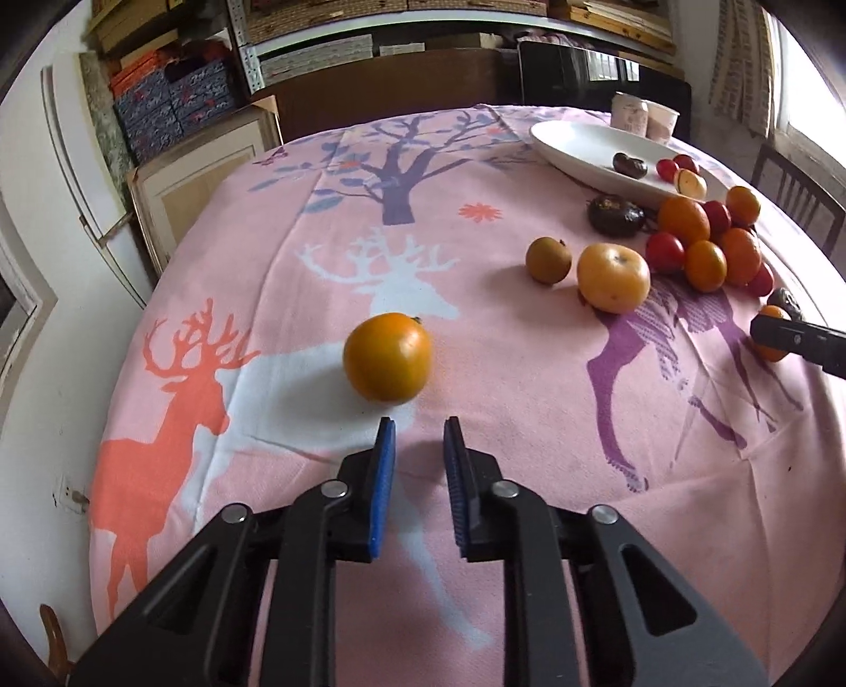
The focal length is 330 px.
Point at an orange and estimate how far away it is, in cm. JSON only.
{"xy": [389, 349], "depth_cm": 11.7}
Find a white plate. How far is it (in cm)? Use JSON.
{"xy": [582, 151], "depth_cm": 31.0}
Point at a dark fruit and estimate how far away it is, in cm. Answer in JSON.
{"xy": [612, 215], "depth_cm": 19.1}
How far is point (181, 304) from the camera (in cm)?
19.3
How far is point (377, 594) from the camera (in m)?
0.088
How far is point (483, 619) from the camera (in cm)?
7.9
